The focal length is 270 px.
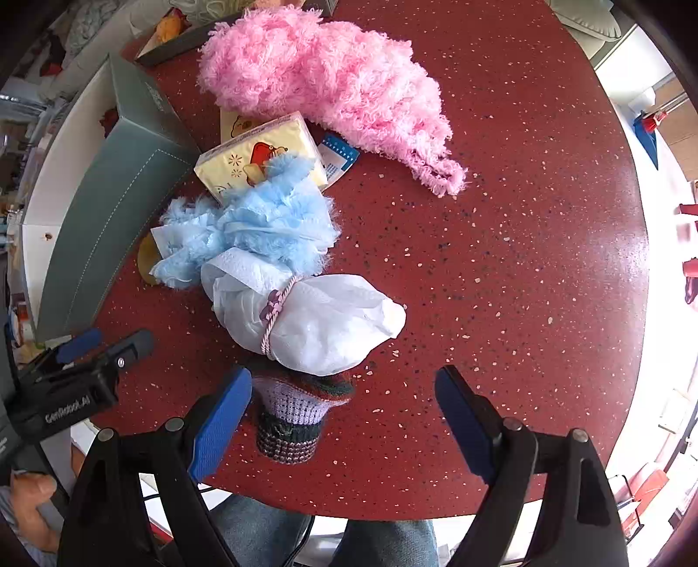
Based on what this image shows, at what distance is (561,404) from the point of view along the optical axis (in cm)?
16.5

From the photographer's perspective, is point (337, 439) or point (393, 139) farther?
point (337, 439)

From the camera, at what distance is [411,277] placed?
0.177 metres

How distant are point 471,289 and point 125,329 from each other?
13.49 inches

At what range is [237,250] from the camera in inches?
5.79

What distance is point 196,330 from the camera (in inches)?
8.25

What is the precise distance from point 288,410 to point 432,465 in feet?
0.452

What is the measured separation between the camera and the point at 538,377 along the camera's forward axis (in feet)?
0.547

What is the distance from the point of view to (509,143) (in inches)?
6.06

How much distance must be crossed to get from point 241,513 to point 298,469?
0.678 ft

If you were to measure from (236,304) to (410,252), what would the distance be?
0.116 m

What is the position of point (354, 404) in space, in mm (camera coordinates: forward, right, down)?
(192, 9, 82)

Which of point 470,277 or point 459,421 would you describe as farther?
point 470,277

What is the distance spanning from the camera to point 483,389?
175mm

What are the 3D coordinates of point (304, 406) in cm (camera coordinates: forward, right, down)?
(14.7, -2.2, 6.4)

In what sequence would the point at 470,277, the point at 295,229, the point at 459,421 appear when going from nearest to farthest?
the point at 459,421, the point at 295,229, the point at 470,277

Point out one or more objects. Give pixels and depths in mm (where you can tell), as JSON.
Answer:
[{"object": "dark tray", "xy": [192, 35]}, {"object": "purple knit hat", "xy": [290, 416], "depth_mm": 147}, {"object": "yellow tissue pack", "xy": [257, 159], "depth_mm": 139}]

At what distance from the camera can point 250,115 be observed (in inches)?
5.31
